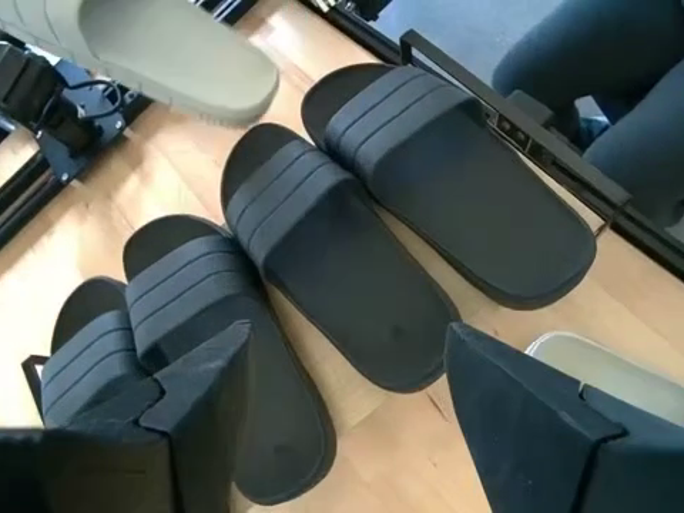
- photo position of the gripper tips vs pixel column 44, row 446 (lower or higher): higher
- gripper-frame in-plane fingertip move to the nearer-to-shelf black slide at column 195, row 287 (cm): left by 9 / down by 7
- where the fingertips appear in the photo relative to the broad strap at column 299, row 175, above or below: below
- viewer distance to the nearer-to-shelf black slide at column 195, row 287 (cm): 33
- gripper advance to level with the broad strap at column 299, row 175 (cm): 22
